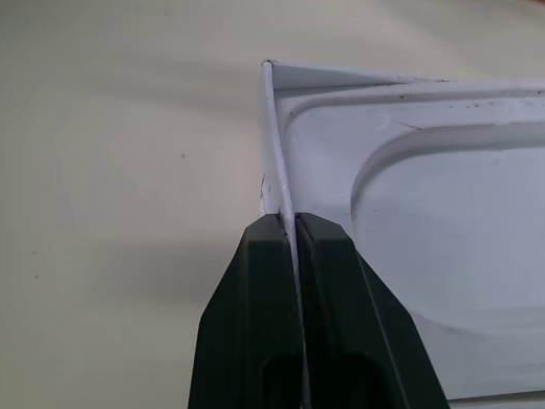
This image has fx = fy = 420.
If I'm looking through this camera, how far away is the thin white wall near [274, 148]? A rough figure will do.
4in
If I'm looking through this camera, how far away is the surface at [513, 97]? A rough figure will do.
5in
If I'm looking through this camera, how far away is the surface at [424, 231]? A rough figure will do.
4in
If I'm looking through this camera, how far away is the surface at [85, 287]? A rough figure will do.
4in
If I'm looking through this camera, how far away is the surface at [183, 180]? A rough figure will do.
5in
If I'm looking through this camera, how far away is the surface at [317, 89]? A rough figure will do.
5in
